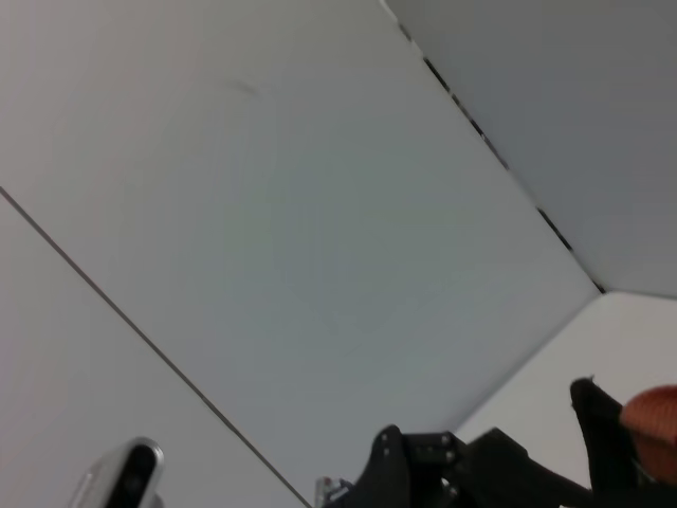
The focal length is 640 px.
the point at (x=333, y=203) range from camera (inches): 27.0
3D distance between the point at (x=409, y=265) and the point at (x=43, y=373) (inches): 15.3
lens-to-point at (x=43, y=373) distance (inches): 24.8
depth to the point at (x=409, y=265) (inches): 27.9
